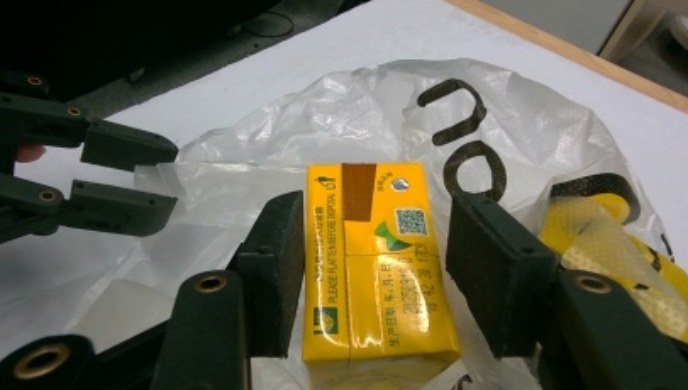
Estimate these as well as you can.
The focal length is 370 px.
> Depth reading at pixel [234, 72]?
Its depth is about 330 millimetres.
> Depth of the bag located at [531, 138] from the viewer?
Somewhere near 132 millimetres.
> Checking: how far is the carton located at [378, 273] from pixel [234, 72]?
Looks like 285 millimetres.
